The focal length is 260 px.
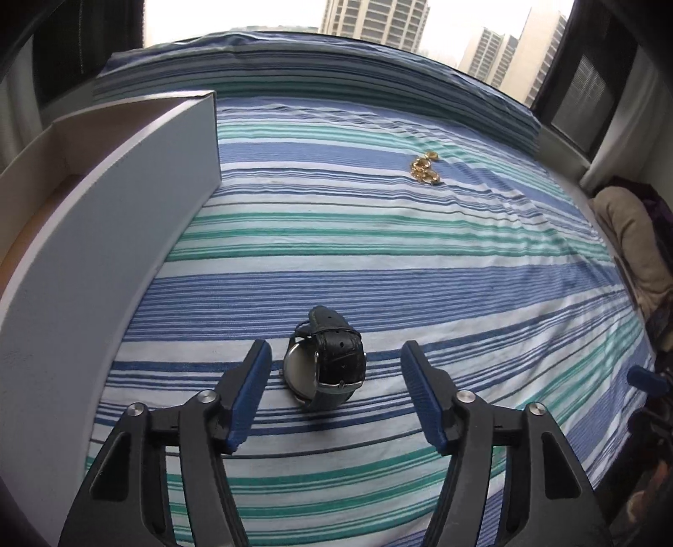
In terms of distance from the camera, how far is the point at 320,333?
0.328 ft

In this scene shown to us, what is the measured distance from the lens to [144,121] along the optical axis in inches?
6.35

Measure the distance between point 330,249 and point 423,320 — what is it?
0.094 meters

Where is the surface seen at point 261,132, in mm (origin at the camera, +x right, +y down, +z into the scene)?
(-102, -205, 314)

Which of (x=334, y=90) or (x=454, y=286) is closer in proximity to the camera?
(x=454, y=286)

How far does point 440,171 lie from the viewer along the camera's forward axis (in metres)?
0.331

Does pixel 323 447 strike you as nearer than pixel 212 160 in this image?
Yes

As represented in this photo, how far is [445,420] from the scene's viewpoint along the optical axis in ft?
0.217

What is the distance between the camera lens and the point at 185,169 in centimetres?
16.9

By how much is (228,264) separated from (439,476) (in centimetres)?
21.7

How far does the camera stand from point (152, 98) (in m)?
0.146

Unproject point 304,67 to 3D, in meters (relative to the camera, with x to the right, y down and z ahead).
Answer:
(-0.058, -0.415, 0.387)

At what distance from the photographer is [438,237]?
0.247 m

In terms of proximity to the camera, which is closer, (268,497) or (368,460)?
(268,497)

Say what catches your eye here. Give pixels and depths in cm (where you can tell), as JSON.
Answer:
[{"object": "white open box", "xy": [126, 202], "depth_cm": 11.7}, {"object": "beige cushion", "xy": [631, 236]}, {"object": "gold chain bracelet", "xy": [426, 167]}, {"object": "black leather-strap watch", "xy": [326, 362], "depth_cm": 9.3}, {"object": "striped sheet", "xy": [379, 261], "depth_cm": 21.6}]

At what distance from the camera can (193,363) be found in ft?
0.468

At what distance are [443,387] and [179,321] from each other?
16.3 cm

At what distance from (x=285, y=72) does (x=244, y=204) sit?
0.372 metres
